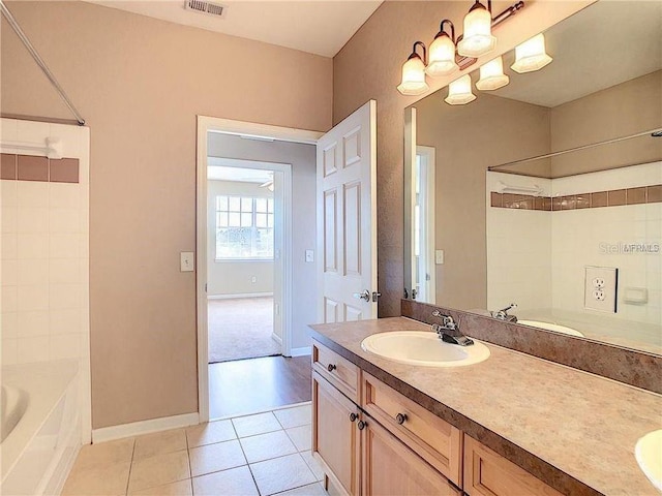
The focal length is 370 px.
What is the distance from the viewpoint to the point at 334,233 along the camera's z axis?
8.09 feet

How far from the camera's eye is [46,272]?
2.17m

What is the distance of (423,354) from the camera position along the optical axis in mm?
1608

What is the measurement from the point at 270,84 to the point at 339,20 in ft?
2.10

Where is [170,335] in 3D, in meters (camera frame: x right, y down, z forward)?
(-1.05, 0.57, 2.46)

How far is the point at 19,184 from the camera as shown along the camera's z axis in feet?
6.88

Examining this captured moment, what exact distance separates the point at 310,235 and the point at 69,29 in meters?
2.48

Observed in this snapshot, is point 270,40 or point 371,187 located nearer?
point 371,187

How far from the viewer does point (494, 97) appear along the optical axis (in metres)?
1.59

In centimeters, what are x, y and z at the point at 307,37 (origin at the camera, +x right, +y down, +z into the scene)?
(-16, -148, 264)

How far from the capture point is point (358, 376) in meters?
1.40

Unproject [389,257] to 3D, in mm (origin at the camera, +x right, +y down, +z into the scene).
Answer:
(349, 59, 2238)

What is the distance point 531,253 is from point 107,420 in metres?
2.54

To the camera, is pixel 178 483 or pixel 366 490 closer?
pixel 366 490

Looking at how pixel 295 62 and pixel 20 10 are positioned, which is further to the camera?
pixel 295 62

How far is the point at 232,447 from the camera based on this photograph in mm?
2215

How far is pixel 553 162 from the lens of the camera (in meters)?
1.33

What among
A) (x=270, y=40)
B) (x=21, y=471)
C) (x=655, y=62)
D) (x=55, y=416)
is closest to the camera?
(x=655, y=62)

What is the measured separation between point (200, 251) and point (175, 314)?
0.44 metres

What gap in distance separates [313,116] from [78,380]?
7.72 ft

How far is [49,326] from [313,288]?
7.61 feet

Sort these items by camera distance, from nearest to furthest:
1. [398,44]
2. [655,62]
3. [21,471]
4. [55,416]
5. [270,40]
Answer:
[655,62] < [21,471] < [55,416] < [398,44] < [270,40]

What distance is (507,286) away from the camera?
1523mm
